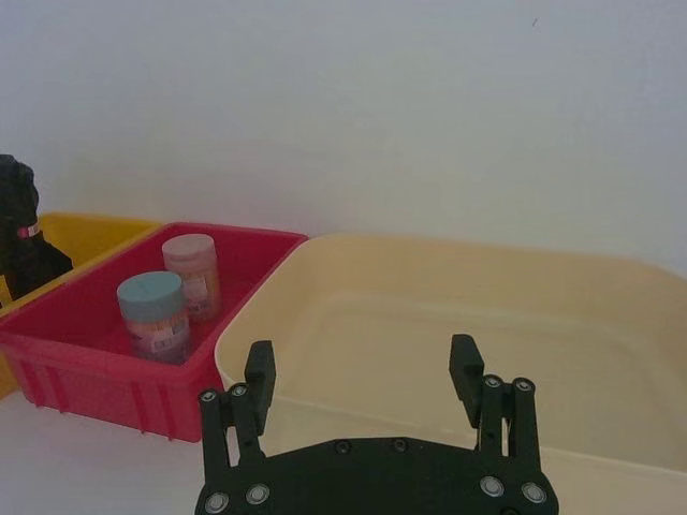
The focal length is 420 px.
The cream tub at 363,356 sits 39.5 centimeters from the camera.
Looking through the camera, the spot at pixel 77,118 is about 49.6 centimeters away.
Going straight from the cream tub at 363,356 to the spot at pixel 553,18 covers 32.9 centimeters.
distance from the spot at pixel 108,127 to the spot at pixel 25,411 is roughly 32.0 centimeters
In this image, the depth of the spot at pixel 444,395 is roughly 35.5 centimeters.
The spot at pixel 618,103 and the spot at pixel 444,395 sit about 28.6 centimeters from each other.
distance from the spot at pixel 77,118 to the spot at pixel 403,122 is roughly 38.6 centimeters
